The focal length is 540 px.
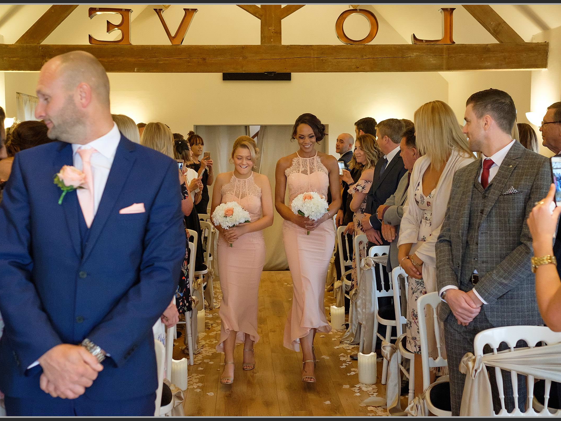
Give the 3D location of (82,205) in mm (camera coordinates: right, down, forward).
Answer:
(-640, -15, 1765)

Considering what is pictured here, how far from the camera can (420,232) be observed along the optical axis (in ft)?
11.0

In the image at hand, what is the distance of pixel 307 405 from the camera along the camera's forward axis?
12.2 ft

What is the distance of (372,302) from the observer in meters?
4.23

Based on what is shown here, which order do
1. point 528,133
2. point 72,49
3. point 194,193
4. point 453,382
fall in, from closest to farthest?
point 453,382
point 528,133
point 194,193
point 72,49

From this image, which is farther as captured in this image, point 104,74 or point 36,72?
point 36,72

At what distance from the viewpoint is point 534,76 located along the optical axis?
709 cm

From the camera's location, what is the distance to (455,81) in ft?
30.2

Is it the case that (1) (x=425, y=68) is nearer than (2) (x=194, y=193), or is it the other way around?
(2) (x=194, y=193)

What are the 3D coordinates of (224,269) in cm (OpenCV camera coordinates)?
(-45, 47, 436)

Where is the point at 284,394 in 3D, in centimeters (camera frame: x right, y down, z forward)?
(3, 133, 395)

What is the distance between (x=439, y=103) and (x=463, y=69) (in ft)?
14.3

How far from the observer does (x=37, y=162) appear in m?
1.77

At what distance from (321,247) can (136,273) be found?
2728mm

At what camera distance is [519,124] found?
15.4 ft

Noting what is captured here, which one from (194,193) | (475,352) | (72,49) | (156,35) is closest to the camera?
(475,352)

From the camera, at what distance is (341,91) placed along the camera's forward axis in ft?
30.7

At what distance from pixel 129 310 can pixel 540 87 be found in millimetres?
6758

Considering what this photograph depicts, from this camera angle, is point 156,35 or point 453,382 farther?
point 156,35

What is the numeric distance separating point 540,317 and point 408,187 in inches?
54.7

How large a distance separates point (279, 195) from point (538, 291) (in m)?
3.25

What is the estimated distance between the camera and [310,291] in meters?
4.35

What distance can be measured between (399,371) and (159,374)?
76.7 inches
